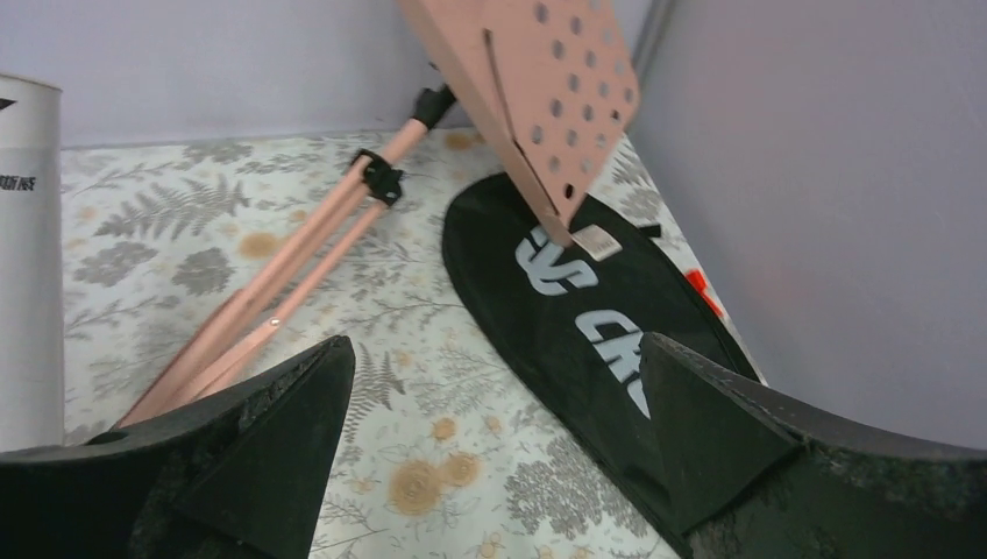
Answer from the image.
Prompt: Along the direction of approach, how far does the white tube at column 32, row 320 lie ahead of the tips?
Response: 0.043m.

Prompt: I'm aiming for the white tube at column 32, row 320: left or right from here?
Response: Left.

